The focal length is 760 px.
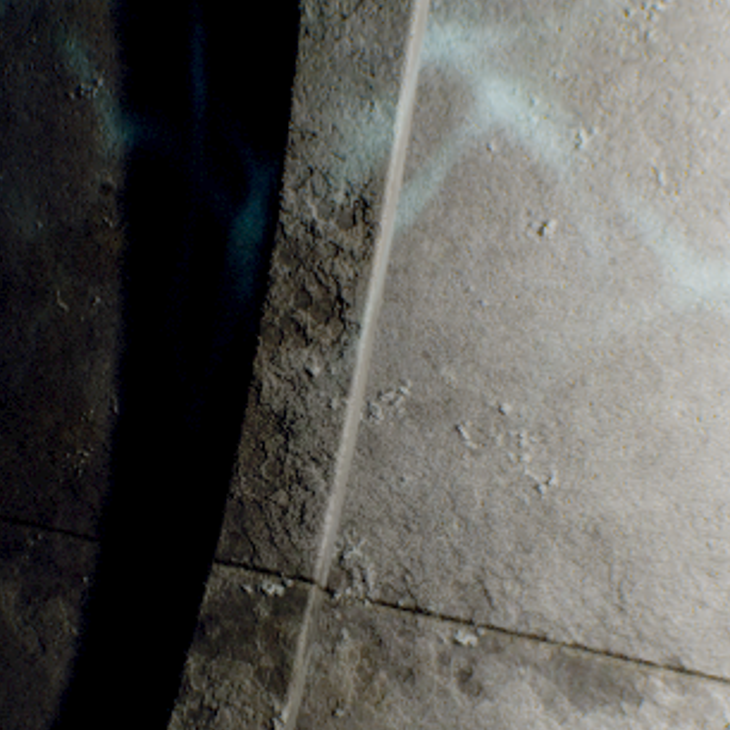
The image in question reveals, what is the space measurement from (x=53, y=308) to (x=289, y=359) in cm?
79

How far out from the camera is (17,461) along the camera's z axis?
208cm

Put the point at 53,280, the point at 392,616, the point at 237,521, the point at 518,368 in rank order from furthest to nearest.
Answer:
the point at 53,280 > the point at 518,368 > the point at 392,616 > the point at 237,521

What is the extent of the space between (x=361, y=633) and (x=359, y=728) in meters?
0.23

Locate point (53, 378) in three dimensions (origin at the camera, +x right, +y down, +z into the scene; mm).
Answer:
(-912, 42, 2135)

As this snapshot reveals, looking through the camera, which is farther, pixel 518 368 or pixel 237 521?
pixel 518 368

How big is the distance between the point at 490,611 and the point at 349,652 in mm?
367

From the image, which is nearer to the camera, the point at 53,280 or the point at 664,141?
the point at 664,141

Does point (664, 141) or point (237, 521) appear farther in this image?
point (664, 141)

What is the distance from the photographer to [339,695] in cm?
183

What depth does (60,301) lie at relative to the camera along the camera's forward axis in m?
2.16

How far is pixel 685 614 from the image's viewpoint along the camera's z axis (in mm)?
1896

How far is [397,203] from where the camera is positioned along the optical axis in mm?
2055

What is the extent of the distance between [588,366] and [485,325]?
0.27 meters

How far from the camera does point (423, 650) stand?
6.15 feet

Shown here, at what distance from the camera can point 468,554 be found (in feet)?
6.42

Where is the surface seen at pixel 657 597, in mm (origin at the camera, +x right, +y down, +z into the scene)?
(697, 576, 1909)

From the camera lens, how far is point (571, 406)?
2.02 meters

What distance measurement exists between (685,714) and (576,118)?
1.43m

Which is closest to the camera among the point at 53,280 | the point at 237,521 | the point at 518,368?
the point at 237,521

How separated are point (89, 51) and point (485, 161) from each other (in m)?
1.09

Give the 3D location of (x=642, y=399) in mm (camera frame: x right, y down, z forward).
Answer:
(670, 102, 2004)

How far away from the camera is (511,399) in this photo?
2029 millimetres
